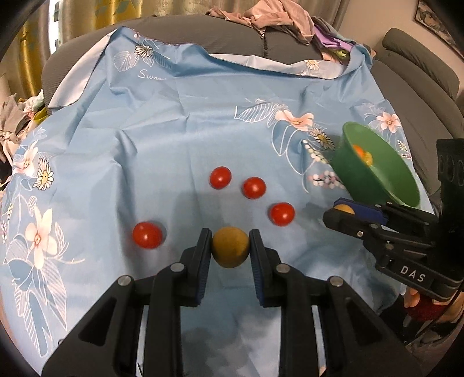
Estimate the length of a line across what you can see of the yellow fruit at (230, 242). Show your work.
Physical span ≈ 2.7 cm
Edge pixels: (230, 226), (230, 268)
Span in pixels = 268 − 226 = 42 px
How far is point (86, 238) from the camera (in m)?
0.149
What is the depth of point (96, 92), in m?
0.294
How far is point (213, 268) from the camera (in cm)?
16.6
